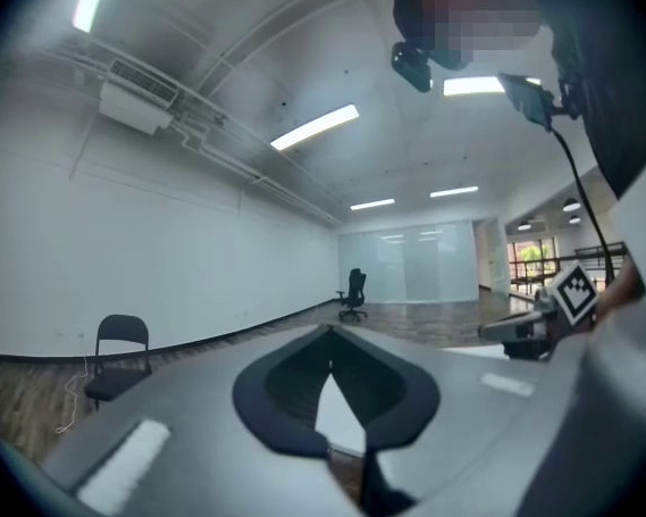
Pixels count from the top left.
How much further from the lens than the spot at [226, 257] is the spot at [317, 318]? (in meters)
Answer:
1.13 m
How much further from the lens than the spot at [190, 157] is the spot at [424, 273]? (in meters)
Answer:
2.44 m
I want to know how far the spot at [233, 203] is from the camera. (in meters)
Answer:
2.64 m
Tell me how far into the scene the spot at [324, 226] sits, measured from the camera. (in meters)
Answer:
5.17 m
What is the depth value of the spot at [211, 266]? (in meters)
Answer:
2.34 m
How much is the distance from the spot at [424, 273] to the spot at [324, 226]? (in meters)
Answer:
3.19 m
